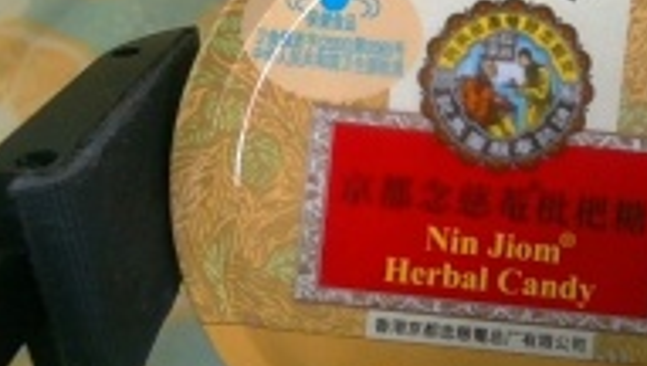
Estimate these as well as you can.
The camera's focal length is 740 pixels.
please estimate depth for the round gold tin seen at (496, 184)
Tell me briefly. -> I'd say 0.071 meters.
please estimate depth for point (631, 255)
Tell me briefly. -> I'd say 0.070 meters.
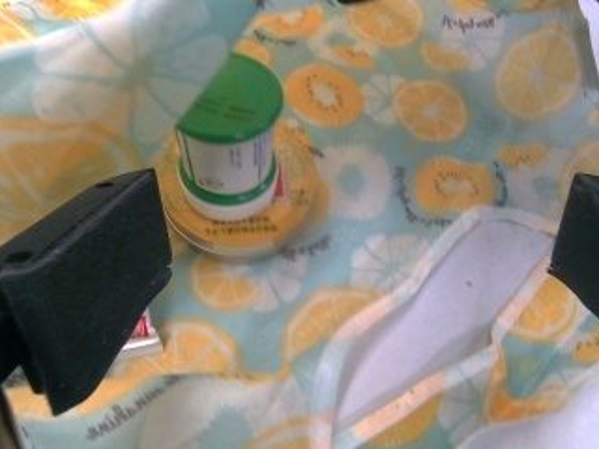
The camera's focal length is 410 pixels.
please estimate depth for the green-capped bottle seen at (227, 141)
Tell me briefly. -> I'd say 0.130 meters.
please estimate depth for point (444, 260)
Tell me briefly. -> I'd say 0.199 meters.
